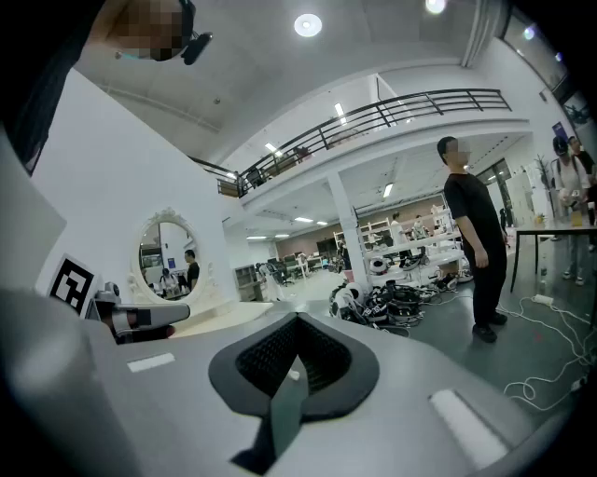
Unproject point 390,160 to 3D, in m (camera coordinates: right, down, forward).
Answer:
(1.987, -1.782, 2.489)

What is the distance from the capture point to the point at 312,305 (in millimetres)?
2680

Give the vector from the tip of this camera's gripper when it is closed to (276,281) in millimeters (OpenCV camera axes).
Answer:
(-688, 1179, 4188)

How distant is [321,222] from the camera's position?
6.191m

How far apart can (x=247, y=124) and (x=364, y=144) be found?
10.994 feet

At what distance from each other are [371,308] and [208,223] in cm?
205.5

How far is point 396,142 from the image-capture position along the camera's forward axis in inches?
72.39

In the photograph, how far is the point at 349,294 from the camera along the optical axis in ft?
5.793

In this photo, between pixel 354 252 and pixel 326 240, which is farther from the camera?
pixel 326 240

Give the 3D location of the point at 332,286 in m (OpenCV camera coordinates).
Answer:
(0.926, 1.208, 3.719)

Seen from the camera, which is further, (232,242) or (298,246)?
(298,246)

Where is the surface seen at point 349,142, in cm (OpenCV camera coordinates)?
(91.3, -182.1, 214.9)

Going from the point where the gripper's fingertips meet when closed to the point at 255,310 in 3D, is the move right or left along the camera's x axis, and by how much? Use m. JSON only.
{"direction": "left", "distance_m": 0.302}

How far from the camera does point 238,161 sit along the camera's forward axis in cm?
427.1

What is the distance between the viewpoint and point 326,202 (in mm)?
4470

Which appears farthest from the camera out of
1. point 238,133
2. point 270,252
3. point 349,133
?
point 270,252

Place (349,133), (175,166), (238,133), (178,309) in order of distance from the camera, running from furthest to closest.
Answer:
(238,133) > (349,133) > (175,166) > (178,309)

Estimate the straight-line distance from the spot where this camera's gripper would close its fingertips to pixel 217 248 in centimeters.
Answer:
125.1

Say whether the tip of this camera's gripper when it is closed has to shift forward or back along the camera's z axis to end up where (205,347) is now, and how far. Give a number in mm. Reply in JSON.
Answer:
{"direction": "back", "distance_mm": 50}

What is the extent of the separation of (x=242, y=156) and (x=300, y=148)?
2.442m

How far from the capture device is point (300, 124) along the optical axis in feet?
11.549

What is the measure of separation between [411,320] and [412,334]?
0.249 meters

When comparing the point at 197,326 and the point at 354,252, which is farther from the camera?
the point at 354,252

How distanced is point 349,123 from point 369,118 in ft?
1.448

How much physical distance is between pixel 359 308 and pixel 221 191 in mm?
3693

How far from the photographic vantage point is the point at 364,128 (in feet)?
7.321

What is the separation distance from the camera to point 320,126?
2591mm
